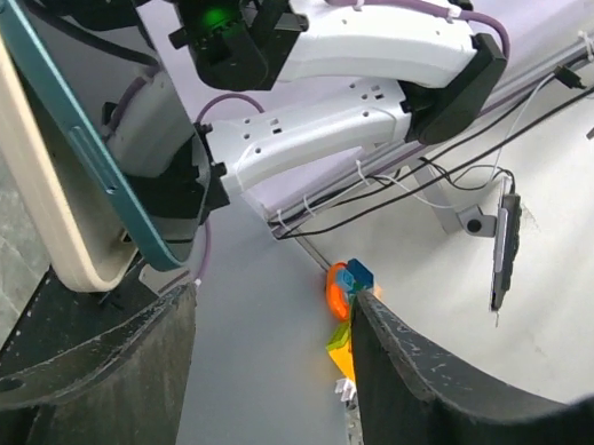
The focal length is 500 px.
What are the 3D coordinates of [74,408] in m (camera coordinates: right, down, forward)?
(-0.031, 0.026, 0.067)

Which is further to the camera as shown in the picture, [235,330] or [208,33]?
[235,330]

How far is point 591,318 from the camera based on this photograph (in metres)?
1.363

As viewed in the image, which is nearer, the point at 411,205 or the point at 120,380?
the point at 120,380

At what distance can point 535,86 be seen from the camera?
2.314 feet

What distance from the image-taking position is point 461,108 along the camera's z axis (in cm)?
46.4

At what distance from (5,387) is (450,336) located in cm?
144.4

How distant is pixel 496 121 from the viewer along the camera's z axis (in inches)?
29.69

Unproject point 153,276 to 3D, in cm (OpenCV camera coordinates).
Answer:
(-16.2, 6.1, 55.8)

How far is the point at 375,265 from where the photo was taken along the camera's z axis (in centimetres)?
119.3

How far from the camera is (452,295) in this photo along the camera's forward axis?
1.283 m

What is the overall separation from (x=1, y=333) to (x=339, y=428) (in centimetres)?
51.3

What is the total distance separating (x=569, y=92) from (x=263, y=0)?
521 mm

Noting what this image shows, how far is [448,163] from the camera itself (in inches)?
31.23

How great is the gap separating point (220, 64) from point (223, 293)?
392 mm

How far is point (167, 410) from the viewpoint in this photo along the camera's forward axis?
115mm

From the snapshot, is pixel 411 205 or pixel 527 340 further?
pixel 527 340

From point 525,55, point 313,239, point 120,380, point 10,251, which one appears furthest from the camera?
point 313,239

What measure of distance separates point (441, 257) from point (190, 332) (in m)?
1.110

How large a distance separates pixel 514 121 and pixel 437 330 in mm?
781

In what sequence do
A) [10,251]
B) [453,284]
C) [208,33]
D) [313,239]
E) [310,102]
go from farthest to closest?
[453,284]
[313,239]
[310,102]
[10,251]
[208,33]

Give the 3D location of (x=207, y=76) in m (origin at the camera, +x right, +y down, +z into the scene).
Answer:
(-0.057, -0.094, 0.319)

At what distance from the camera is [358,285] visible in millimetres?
963
